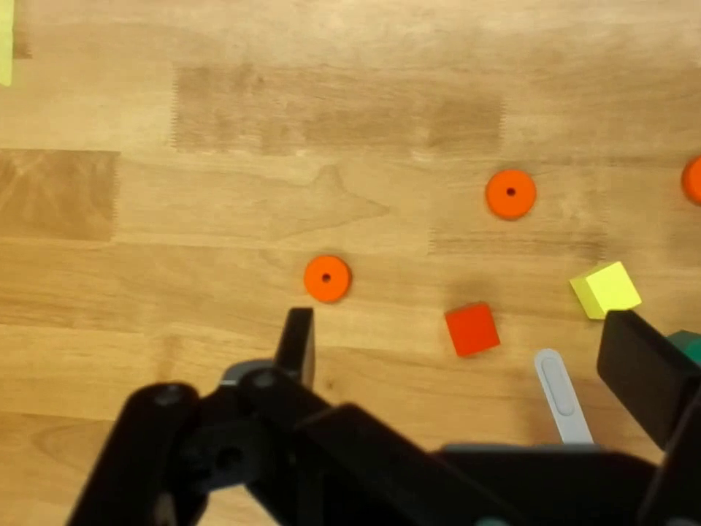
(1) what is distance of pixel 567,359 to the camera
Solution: It's roughly 41.7 cm from the lens.
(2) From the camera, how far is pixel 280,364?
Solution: Approximately 12.5 cm.
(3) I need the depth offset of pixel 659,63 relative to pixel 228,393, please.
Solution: Approximately 29.0 cm.
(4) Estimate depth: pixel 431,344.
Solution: Close to 42.8 cm.
